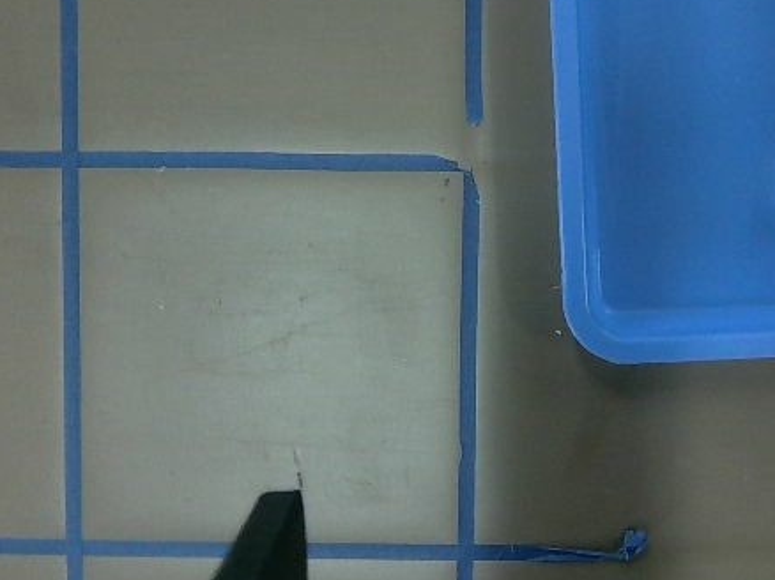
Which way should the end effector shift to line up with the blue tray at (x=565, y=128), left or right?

Right.

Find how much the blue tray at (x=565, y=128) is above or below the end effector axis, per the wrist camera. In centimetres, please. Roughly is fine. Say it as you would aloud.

Seven centimetres up.

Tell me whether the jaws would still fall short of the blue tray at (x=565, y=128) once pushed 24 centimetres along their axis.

Yes.

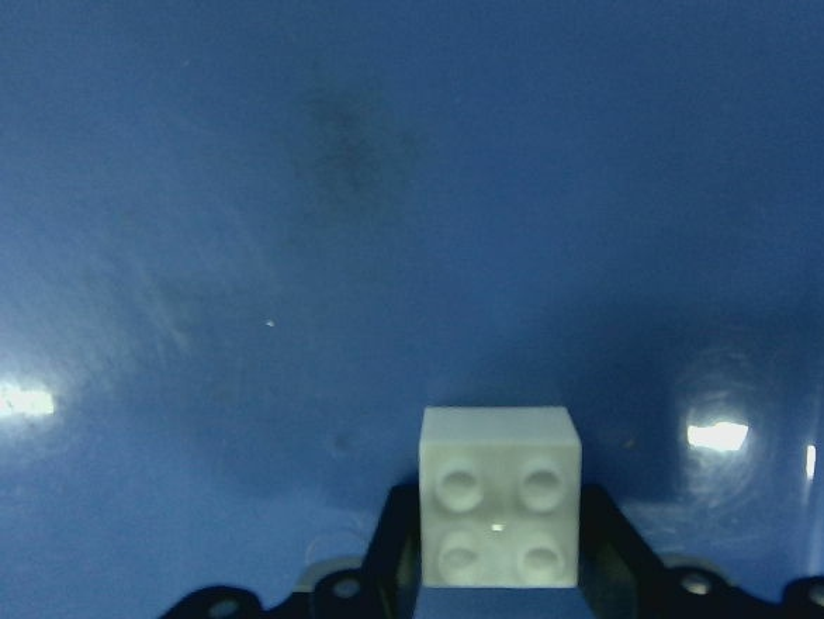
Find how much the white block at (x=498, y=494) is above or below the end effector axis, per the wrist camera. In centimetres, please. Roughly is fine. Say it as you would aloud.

Two centimetres up.

